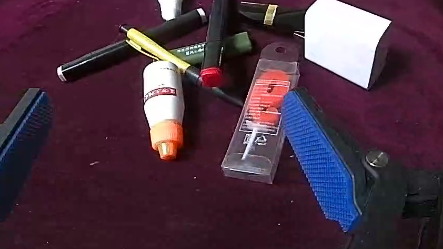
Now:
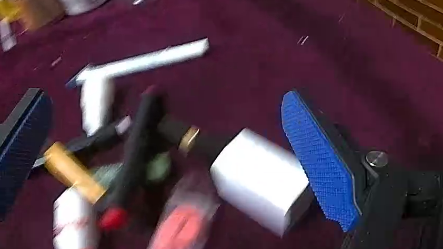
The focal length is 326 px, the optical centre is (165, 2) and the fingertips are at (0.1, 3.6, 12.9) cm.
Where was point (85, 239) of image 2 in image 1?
[174, 109]
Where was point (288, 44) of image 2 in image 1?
out of view
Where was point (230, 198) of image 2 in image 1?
[315, 59]
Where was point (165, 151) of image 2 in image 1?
[243, 32]
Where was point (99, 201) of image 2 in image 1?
[186, 71]
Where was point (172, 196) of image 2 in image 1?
[260, 61]
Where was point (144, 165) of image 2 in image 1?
[230, 37]
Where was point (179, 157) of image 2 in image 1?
[259, 34]
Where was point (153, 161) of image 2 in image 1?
[236, 36]
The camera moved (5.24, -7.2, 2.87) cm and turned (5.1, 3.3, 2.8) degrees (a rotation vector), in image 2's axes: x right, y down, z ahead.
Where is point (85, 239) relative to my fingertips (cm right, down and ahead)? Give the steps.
Same point in image 1: (174, 109)
Lens distortion: too large to triangulate
Depth ≈ 16.7 cm
Right of the camera ≈ -5.3 cm
Down from the camera ≈ 15.5 cm
Offset = (right, down, depth) - fingertips = (-5.3, 15.5, 16.7) - (0.1, 3.6, 12.9) = (-5.4, 11.9, 3.8) cm
Between the fingers? no
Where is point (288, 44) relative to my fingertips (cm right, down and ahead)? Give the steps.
Same point in image 1: out of view, so can't triangulate
Depth ≈ 30.0 cm
Right of the camera ≈ 11.9 cm
Down from the camera ≈ 4.1 cm
Offset = (right, down, depth) - fingertips = (11.9, 4.1, 30.0) - (0.1, 3.6, 12.9) = (11.8, 0.5, 17.1) cm
Between the fingers? no
